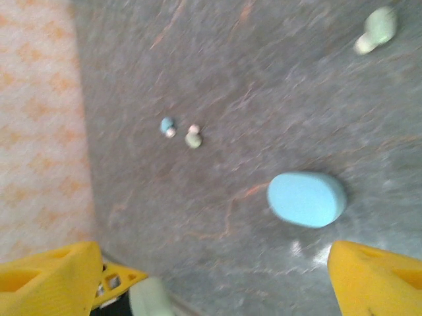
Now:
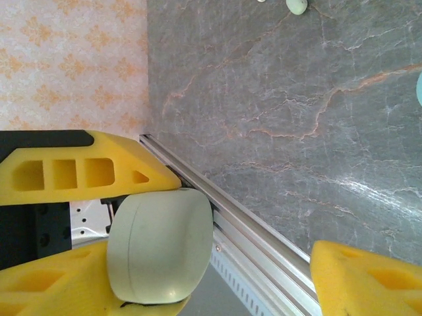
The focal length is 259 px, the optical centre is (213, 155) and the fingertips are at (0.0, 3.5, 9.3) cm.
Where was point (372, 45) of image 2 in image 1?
[244, 168]
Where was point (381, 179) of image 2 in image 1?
[277, 263]
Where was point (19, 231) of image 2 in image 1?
out of view
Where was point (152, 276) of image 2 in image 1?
out of view
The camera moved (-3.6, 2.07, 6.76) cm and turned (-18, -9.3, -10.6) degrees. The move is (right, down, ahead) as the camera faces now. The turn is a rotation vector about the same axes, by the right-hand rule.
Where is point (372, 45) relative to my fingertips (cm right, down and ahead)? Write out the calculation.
Same point in image 1: (244, 168)
Lens distortion: small
With the camera's turn undone = (244, 168) rotated by (18, 9.3, 10.6) degrees = (294, 94)
Shift in x = 294 - 372 = -78 px
Pixels from centre = 294 - 213 = 81 px
Depth = (focal length · move right - pixels from centre · move ahead) / shift = (259 · (-3.6) - 81 · 6.76) / (-78) = (-932.4 - 547.56) / (-78) = -1479.96 / (-78) = 19.0 cm
Right of the camera ≈ 11.8 cm
Down from the camera ≈ -8.2 cm
Offset = (right, down, depth) - fingertips = (11.8, -8.2, 19.0) - (0.0, 3.5, 9.3) = (11.8, -11.7, 9.7) cm
Would closing now pinch that exact spot? no
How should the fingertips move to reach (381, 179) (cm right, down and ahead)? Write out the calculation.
Same point in image 1: (277, 263)
Lens distortion: small
With the camera's turn undone = (277, 263) rotated by (18, 9.3, 10.6) degrees = (303, 192)
Shift in x = 303 - 381 = -78 px
Pixels from centre = 303 - 213 = 90 px
Depth = (focal length · move right - pixels from centre · move ahead) / shift = (259 · (-3.6) - 90 · 6.76) / (-78) = (-932.4 - 608.4) / (-78) = -1540.8 / (-78) = 19.8 cm
Right of the camera = (x - centre x) · depth / focal length = (381 - 213) · 19.8 / 259 = 12.8 cm
Down from the camera = (y - centre y) · depth / focal length = (179 - 155) · 19.8 / 259 = 1.8 cm
Offset = (right, down, depth) - fingertips = (12.8, 1.8, 19.8) - (0.0, 3.5, 9.3) = (12.8, -1.7, 10.5) cm
Would closing now pinch that exact spot? no
